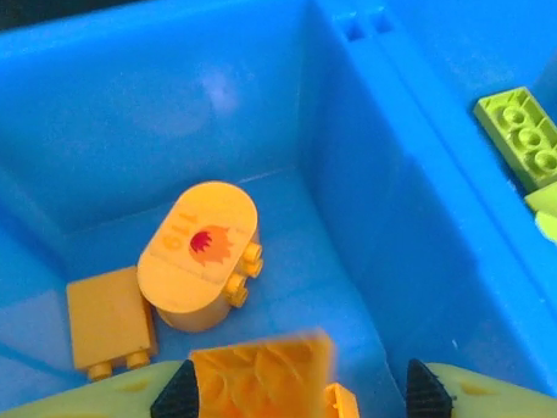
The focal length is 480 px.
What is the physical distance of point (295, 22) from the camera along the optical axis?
0.171 meters

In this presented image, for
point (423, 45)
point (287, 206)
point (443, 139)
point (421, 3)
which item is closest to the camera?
point (443, 139)

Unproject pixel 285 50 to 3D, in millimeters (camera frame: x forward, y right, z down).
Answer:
(179, 3, -60)

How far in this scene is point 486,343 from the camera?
0.395ft

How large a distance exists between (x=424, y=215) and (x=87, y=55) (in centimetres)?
11.9

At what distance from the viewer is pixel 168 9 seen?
0.161 m

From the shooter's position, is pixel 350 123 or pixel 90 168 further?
pixel 90 168

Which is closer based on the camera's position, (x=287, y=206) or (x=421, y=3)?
(x=421, y=3)

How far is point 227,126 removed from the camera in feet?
0.673

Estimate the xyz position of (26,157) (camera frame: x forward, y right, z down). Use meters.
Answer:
(0.181, -0.095, -0.019)

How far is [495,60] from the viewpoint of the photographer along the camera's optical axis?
237 mm

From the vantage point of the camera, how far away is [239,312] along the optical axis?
0.219 meters

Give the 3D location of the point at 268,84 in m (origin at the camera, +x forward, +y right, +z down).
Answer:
(0.191, -0.004, -0.050)

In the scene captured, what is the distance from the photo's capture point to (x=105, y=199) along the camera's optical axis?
0.220m

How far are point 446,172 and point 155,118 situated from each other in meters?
0.114

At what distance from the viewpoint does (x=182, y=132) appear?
19.9cm

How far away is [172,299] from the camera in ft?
0.632

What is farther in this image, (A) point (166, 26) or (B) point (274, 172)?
(B) point (274, 172)

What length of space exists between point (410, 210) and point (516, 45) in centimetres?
14.4

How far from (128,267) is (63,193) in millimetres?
42

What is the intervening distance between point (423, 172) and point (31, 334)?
0.144 metres

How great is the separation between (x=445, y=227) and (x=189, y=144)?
12.1 cm

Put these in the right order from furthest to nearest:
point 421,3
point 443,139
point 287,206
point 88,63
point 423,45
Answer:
1. point 287,206
2. point 423,45
3. point 421,3
4. point 88,63
5. point 443,139
